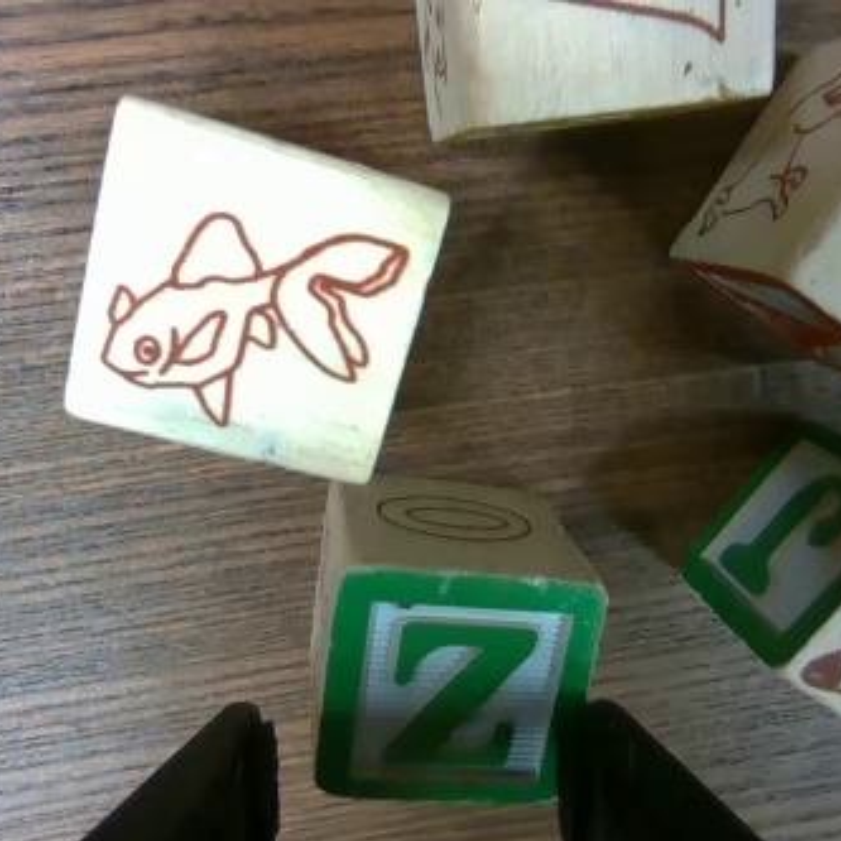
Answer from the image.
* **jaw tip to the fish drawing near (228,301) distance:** 55 mm.
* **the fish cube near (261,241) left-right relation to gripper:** Left.
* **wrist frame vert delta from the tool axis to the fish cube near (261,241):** Up: 57 mm.
